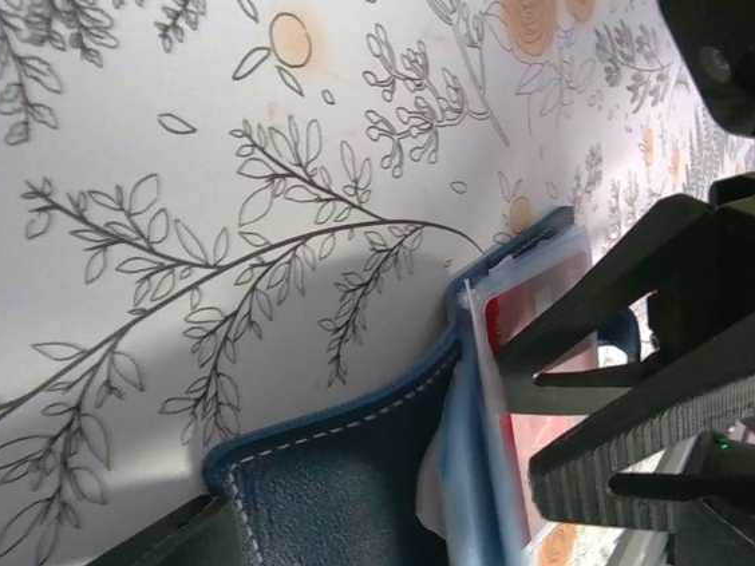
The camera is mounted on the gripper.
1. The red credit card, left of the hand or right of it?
Right
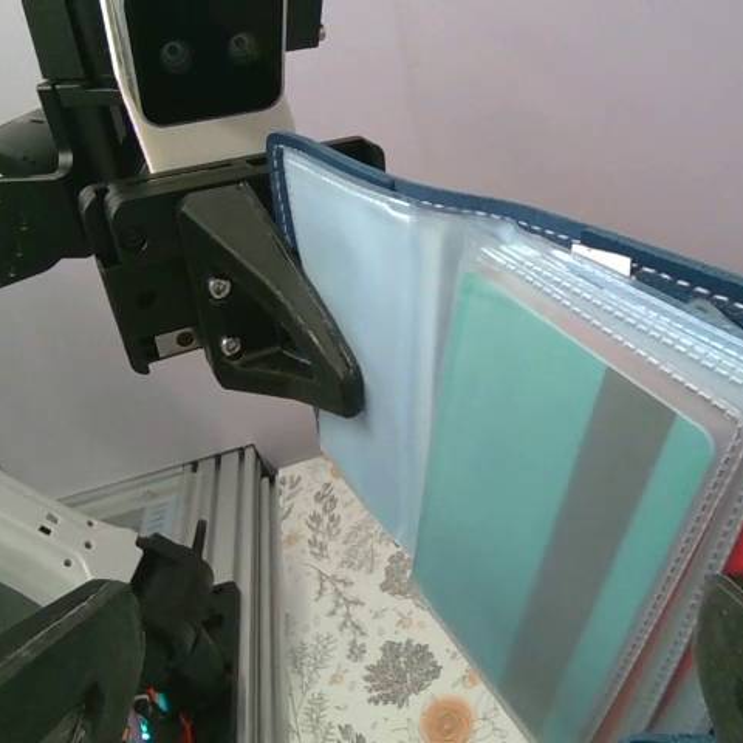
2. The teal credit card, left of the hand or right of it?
Right
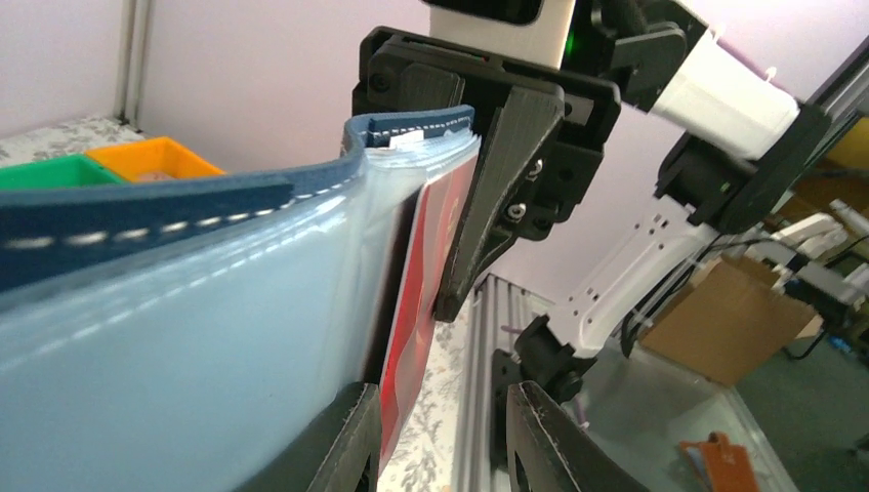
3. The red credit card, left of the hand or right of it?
Left
